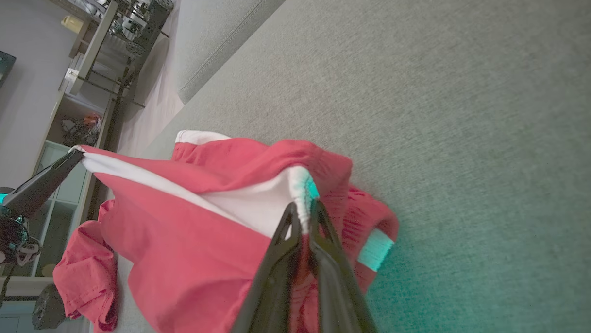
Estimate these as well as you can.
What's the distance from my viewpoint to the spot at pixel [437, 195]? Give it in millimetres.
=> 124 millimetres.
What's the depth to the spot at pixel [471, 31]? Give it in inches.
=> 5.3 inches.
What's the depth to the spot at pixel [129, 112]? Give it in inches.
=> 83.2 inches.
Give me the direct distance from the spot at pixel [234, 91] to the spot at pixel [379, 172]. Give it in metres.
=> 0.208 metres.
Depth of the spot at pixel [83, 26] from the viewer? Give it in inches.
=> 81.9 inches.
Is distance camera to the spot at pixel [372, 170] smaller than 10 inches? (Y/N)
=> Y.
